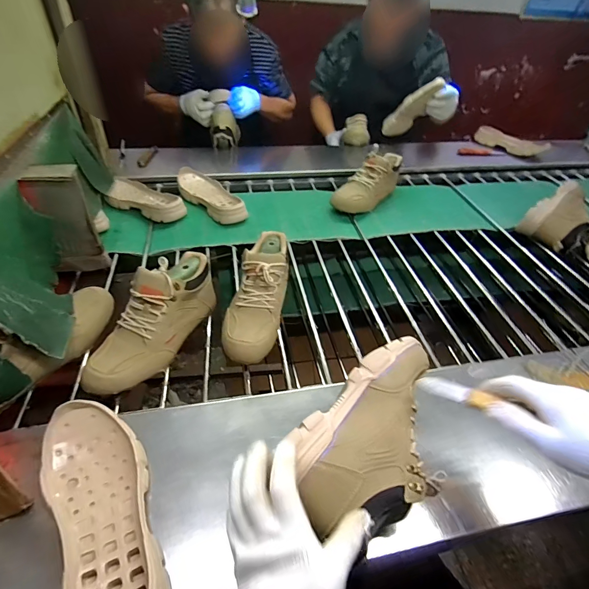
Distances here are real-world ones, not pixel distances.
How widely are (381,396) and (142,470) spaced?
0.311 meters

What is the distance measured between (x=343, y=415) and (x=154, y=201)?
82.4 cm

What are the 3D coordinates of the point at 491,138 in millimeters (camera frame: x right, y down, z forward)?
(784, -621, 1446)

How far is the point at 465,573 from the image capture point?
3.286ft

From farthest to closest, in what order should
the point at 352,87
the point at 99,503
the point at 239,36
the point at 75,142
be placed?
the point at 352,87 > the point at 239,36 > the point at 75,142 > the point at 99,503

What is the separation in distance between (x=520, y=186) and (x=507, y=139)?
249 millimetres

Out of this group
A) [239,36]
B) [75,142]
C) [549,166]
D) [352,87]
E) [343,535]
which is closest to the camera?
[343,535]

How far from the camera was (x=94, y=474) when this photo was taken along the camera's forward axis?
45.4 centimetres

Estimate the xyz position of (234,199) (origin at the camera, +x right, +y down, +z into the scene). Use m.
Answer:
(-0.166, -0.266, 1.015)

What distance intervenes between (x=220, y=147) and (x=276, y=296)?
0.829 m

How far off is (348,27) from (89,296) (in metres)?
1.392

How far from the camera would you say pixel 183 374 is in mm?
882

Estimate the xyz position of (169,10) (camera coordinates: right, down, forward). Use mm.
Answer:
(-379, -862, 1104)

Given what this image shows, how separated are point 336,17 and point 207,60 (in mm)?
809

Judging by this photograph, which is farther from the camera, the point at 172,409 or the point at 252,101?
the point at 252,101

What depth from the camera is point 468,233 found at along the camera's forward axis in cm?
102.5

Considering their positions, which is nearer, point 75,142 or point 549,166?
point 75,142

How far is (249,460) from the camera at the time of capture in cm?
37.7

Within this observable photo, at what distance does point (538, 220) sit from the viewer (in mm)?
978

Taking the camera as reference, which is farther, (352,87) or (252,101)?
(352,87)

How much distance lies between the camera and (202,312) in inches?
26.92

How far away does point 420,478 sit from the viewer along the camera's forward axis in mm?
414

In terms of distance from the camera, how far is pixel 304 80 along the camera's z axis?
1.816 meters
